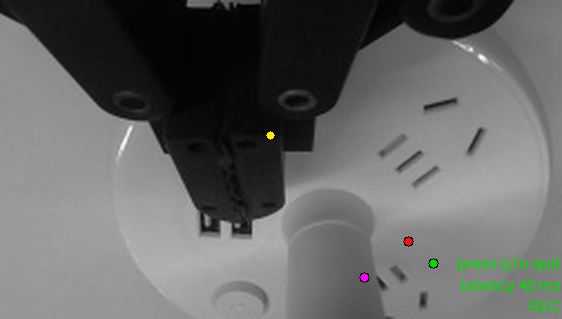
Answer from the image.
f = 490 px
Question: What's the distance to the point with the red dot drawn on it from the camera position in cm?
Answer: 13.2 cm

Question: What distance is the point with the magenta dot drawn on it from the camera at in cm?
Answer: 10.4 cm

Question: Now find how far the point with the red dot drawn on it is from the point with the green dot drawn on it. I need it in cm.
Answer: 1.2 cm

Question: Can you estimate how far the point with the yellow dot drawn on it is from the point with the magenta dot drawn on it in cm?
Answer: 4.5 cm

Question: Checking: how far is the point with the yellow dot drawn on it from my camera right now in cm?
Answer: 7.7 cm

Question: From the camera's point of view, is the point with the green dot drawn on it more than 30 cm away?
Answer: no

